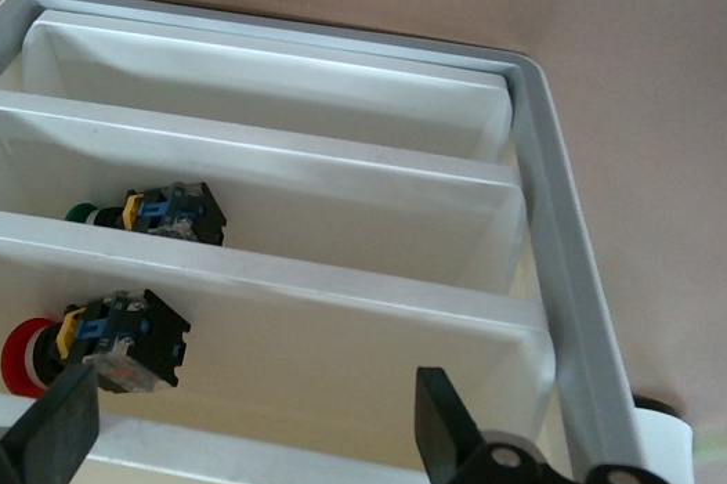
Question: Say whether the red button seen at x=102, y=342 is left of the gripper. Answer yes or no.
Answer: yes

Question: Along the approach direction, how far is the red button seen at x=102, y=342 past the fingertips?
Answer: 0.051 meters from the fingertips.

